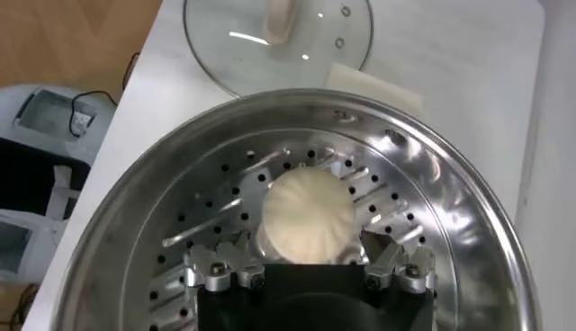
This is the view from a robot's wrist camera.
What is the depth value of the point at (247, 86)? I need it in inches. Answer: The camera is 16.5 inches from the point at (247, 86).
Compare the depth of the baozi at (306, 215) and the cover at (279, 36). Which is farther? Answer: The farther one is the cover.
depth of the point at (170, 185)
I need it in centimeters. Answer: It's 23.8 centimeters away.
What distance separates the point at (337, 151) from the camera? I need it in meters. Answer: Roughly 0.266 meters.
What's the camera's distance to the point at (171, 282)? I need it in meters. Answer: That's 0.237 meters.
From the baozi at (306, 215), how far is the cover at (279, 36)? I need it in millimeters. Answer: It comes to 290 millimeters.
